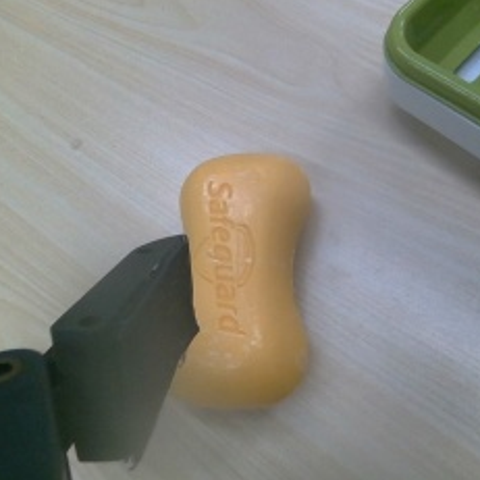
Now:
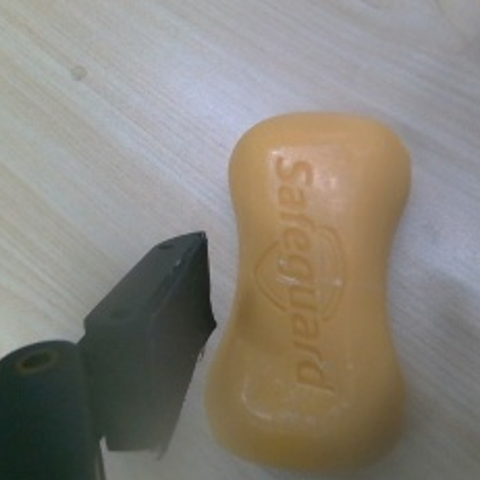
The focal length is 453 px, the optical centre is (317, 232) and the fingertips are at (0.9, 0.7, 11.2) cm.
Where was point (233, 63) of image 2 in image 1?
[189, 129]
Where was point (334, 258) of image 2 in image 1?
[246, 244]
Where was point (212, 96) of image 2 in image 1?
[174, 153]
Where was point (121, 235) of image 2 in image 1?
[103, 257]
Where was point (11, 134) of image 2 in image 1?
[23, 190]
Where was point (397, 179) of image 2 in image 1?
[297, 193]
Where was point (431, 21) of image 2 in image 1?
[332, 92]
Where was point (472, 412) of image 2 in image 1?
[369, 368]
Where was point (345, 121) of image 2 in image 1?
[258, 156]
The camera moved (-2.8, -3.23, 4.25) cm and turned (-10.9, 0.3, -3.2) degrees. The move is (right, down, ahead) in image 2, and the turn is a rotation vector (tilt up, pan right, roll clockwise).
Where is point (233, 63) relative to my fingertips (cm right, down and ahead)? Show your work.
Same point in image 1: (189, 129)
Lens distortion: small
Without the rotation = (189, 129) rotated by (10.9, -0.3, 3.2) degrees = (187, 25)
Parallax in x = 187 − 233 = -46 px
Pixels from centre = 187 − 317 = -130 px
Depth = (focal length × move right − pixels from centre × move ahead) ÷ parallax = (453 × (-2.8) − (-130) × 4.25) ÷ (-46) = (-1268.4 − (-552.5)) ÷ (-46) = -715.9 ÷ (-46) = 15.6 cm
Right of the camera = (x − centre x) × depth ÷ focal length = (233 − 317) × 15.6 ÷ 453 = -2.9 cm
Down from the camera = (y − centre y) × depth ÷ focal length = (63 − 232) × 15.6 ÷ 453 = -5.8 cm
Offset = (right, down, depth) − fingertips = (-2.9, -5.8, 15.6) − (0.9, 0.7, 11.2) = (-3.8, -6.5, 4.4) cm
Would closing now pinch that exact spot? no
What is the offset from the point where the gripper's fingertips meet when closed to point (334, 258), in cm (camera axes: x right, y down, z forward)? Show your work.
Same point in image 1: (246, 244)
Lens distortion: small
Without the rotation = (246, 244) rotated by (10.9, -0.3, 3.2) degrees = (244, 153)
Parallax in y = 153 − 258 = -105 px
Pixels from centre = 153 − 232 = -79 px
Depth = (focal length × move down − pixels from centre × move ahead) ÷ parallax = (453 × (-3.23) − (-79) × 4.25) ÷ (-105) = (-1463.19 − (-335.75)) ÷ (-105) = -1127.44 ÷ (-105) = 10.7 cm
Right of the camera = (x − centre x) × depth ÷ focal length = (334 − 317) × 10.7 ÷ 453 = 0.4 cm
Down from the camera = (y − centre y) × depth ÷ focal length = (258 − 232) × 10.7 ÷ 453 = 0.6 cm
Offset = (right, down, depth) − fingertips = (0.4, 0.6, 10.7) − (0.9, 0.7, 11.2) = (-0.5, -0.1, -0.5) cm
Would closing now pinch that exact spot? yes
